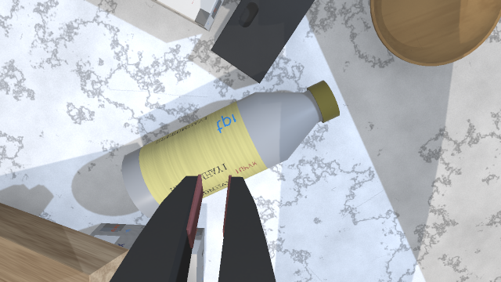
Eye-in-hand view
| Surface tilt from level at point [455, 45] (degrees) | 47 |
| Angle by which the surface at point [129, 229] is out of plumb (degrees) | 0 |
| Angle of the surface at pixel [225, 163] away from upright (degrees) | 80 |
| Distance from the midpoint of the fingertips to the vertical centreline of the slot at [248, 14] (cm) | 9.3 |
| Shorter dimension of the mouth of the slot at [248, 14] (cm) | 1.0 |
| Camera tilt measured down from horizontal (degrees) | 77 |
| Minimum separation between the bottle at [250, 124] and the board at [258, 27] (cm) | 0.7 |
